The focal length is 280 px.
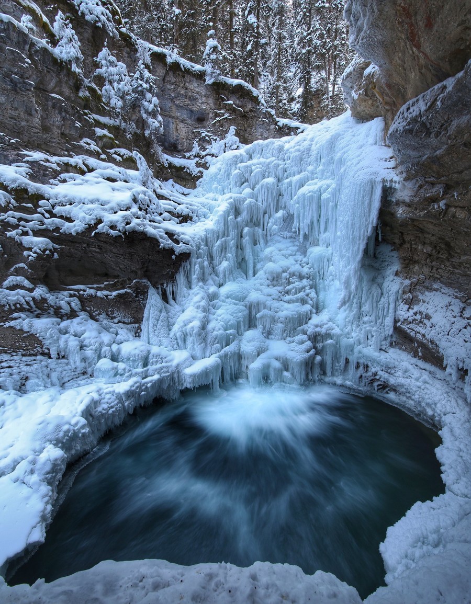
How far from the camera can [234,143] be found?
12.7 metres

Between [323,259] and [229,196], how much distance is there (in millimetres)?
3648

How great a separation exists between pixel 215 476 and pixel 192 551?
131 cm

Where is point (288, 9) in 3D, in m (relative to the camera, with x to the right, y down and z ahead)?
(3.90, -21.72, 20.66)

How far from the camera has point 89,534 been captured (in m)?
3.79

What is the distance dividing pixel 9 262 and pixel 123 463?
15.1 feet

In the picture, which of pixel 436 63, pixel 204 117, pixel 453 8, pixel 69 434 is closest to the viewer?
pixel 453 8

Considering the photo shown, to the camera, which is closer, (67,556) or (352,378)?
(67,556)

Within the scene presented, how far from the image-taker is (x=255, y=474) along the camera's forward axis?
4961mm

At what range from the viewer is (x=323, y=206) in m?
8.38

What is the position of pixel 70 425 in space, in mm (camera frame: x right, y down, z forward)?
(-2779, 2079, 4684)

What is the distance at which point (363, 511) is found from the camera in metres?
4.16

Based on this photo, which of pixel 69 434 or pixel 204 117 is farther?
pixel 204 117

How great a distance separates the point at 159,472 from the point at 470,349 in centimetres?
613

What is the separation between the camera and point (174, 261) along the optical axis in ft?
24.8

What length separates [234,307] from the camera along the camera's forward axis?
7852 millimetres

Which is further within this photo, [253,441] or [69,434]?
[253,441]

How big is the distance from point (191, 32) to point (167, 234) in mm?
15399

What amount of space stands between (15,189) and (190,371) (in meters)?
5.40

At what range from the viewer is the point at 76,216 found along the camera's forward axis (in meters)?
6.25

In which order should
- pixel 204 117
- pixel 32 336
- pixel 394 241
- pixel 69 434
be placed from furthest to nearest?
pixel 204 117, pixel 394 241, pixel 32 336, pixel 69 434

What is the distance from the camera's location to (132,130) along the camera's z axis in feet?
30.5

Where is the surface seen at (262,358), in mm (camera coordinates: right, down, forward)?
(726, 1523, 7496)
